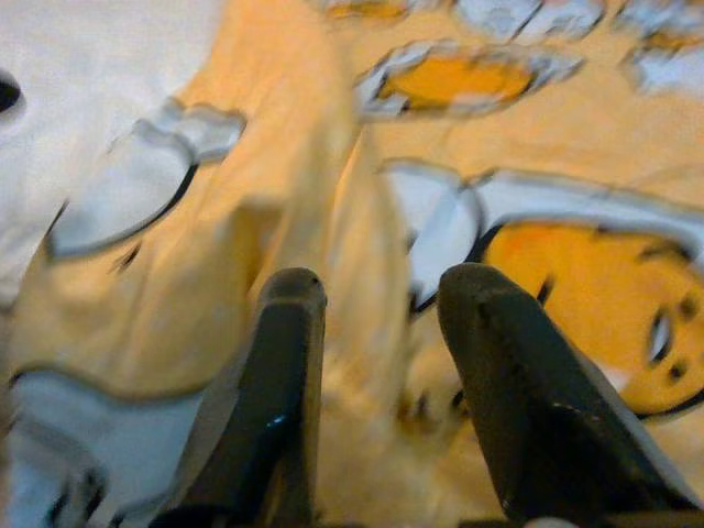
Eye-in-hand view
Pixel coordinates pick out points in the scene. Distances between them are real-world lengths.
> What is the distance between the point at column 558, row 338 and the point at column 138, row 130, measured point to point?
My estimate is 35.1cm.
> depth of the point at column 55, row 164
It's 34.0cm away.
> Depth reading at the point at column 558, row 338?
It's 6.9cm away.
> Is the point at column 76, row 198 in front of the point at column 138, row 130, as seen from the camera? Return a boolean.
true
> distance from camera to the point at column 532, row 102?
Its depth is about 38.4cm.
